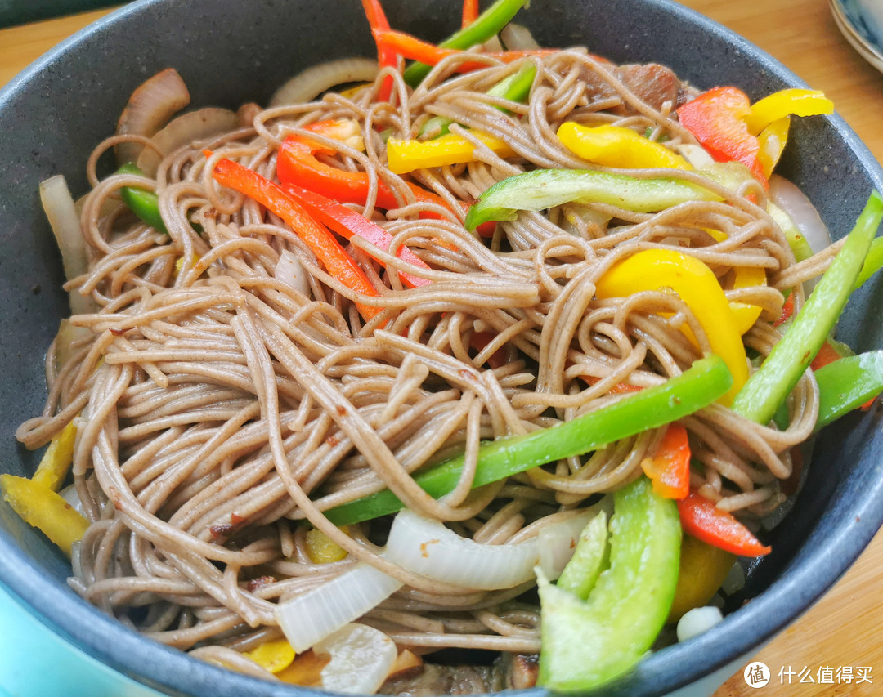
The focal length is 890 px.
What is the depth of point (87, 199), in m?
0.249
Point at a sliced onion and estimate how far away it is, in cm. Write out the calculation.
Pixel: (459, 554)
Edges: (387, 540), (532, 574)
Apparent size = √((532 - 387)² + (574 - 540)²) = 149 px
Physical size ≈ 3.1 cm
Depth = focal length · physical size / apparent size = 890 · 3.1 / 149 = 18.5 cm
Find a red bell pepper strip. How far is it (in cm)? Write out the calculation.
Pixel: (343, 180)
Edges: (280, 151), (492, 232)
Apparent size = √((492 - 280)² + (232 - 151)²) = 227 px
Physical size ≈ 6.3 cm
Depth = focal length · physical size / apparent size = 890 · 6.3 / 227 = 24.7 cm
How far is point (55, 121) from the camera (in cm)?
24.1
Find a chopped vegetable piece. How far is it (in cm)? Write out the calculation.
Pixel: (562, 437)
Edges: (332, 521), (731, 377)
Apparent size = √((731 - 332)² + (521 - 377)²) = 424 px
Physical size ≈ 8.7 cm
Depth = focal length · physical size / apparent size = 890 · 8.7 / 424 = 18.3 cm
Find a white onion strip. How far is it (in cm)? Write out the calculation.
Pixel: (66, 234)
Edges: (52, 176), (86, 312)
Apparent size = √((86 - 52)² + (312 - 176)²) = 140 px
Physical size ≈ 3.9 cm
Depth = focal length · physical size / apparent size = 890 · 3.9 / 140 = 24.8 cm
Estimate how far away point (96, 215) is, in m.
0.248
